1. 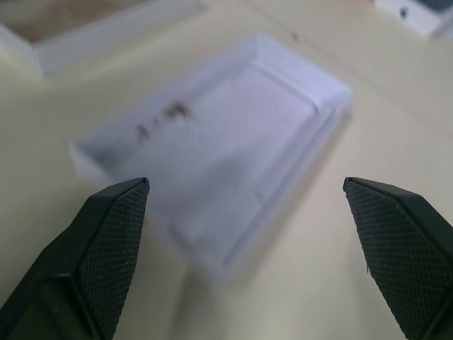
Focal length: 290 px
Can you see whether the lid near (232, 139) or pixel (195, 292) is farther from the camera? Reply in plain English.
Looks like the lid near (232, 139).
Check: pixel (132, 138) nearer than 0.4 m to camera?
Yes
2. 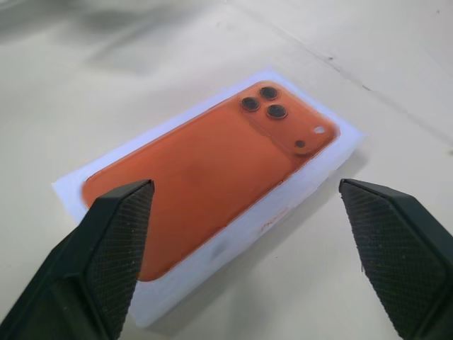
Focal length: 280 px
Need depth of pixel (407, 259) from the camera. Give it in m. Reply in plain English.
The depth is 0.067 m.
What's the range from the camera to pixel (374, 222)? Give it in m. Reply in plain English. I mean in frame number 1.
About 0.085 m from the camera.
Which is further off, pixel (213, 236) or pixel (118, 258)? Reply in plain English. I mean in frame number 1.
Pixel (213, 236), it's more distant.
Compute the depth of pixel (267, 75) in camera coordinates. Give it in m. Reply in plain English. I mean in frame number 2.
The camera is 0.231 m from pixel (267, 75).
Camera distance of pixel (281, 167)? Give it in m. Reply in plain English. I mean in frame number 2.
About 0.171 m from the camera.
